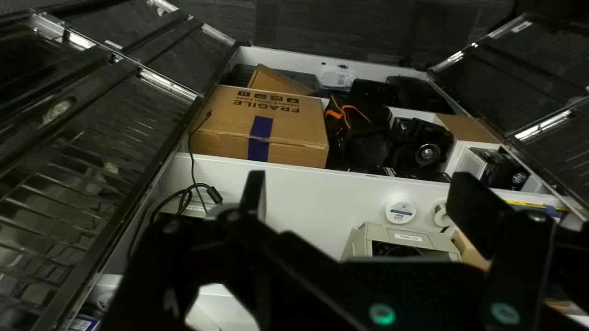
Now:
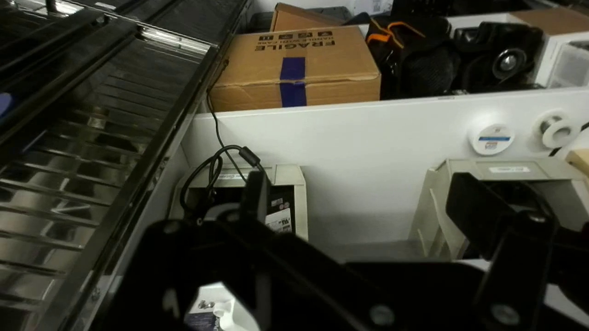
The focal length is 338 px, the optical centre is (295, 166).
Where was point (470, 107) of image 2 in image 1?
[388, 186]
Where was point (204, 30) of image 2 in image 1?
[194, 78]
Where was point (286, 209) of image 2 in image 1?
hidden
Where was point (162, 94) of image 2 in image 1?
[153, 133]
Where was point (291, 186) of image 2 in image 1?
hidden
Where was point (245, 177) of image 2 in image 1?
[207, 210]
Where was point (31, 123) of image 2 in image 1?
[46, 142]
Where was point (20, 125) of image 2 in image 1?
[37, 142]
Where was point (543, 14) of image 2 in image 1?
[455, 123]
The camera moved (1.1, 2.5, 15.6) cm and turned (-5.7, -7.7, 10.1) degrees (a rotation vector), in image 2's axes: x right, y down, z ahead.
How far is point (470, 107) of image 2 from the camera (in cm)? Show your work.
Match in image 1: (388, 186)
Lens distortion: small
Corrected for the turn = (388, 186) rotated by (5.7, 7.7, -10.1) degrees = (438, 131)
Disparity in x = 438 - 470 = -32 px
Pixels from centre = 438 - 295 = 143 px
Depth = (focal length * move right - pixels from centre * move ahead) / disparity = (338 * 1.1 - 143 * 15.6) / (-32) = (371.8 - 2230.8) / (-32) = -1859 / (-32) = 58.1 cm
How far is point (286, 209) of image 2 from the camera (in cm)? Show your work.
Match in image 1: hidden, so can't triangulate
Depth: about 55.0 cm
